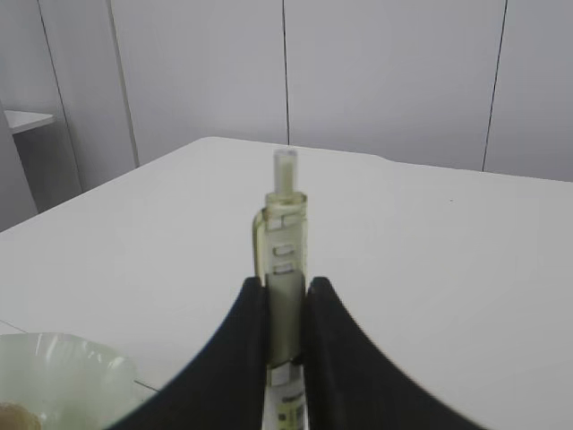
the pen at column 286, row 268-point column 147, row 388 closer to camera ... The pen at column 286, row 268.
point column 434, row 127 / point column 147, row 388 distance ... 70.6 centimetres.
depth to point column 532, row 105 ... 77.3 centimetres.
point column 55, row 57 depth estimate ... 131.1 centimetres.
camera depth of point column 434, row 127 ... 86.2 centimetres.
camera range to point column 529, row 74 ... 75.8 centimetres.
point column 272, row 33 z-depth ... 92.2 centimetres.
